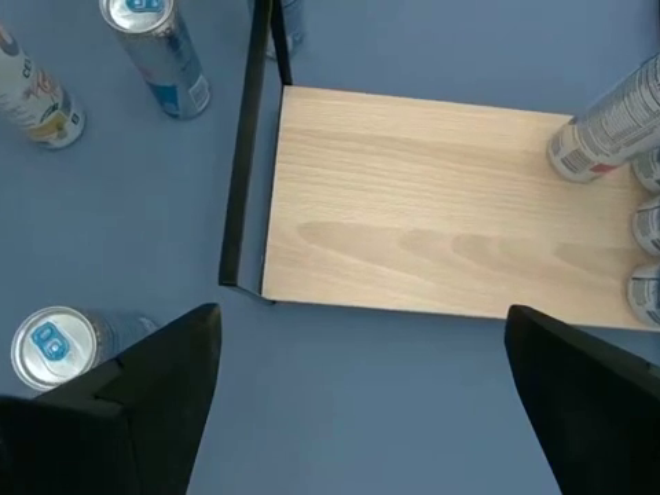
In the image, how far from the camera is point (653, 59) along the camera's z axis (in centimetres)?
29.3

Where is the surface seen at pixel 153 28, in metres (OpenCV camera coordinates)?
(-0.126, -0.157, 0.316)

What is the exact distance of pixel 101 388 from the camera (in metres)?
0.06

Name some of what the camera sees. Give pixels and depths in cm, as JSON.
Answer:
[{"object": "shelf", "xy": [417, 206], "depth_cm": 39.7}]

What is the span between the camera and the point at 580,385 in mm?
80

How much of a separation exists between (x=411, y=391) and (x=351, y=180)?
7.72 inches

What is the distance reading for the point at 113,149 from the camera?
0.43 meters

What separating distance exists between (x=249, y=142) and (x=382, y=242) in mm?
174

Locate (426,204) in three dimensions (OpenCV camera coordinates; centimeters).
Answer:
(8.6, -3.9, 39.9)

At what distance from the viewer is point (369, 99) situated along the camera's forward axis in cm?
41.2

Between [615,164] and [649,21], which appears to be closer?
[615,164]

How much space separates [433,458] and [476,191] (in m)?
0.24

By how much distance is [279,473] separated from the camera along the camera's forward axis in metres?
0.38

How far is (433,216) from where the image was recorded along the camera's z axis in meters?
0.40

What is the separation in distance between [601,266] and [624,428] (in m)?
0.39

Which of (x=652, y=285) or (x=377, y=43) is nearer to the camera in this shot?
(x=652, y=285)

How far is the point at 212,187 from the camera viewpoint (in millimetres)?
428

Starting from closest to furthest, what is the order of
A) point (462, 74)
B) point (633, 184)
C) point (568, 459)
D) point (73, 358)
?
point (568, 459) < point (73, 358) < point (633, 184) < point (462, 74)
